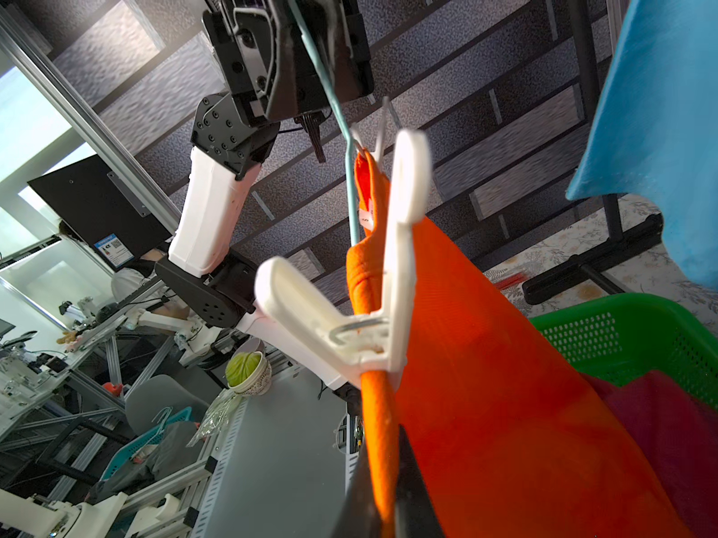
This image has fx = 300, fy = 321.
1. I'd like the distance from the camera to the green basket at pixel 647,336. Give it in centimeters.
I'd say 39.4 cm.
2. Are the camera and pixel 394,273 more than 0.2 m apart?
No
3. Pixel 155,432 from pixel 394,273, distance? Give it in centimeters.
Looks like 138.0 cm.
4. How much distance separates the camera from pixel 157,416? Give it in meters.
Roughly 1.189 m.
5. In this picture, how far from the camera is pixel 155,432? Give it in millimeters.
I'd estimate 1126 mm.
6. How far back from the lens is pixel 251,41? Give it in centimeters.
Roughly 20.2 cm from the viewpoint.
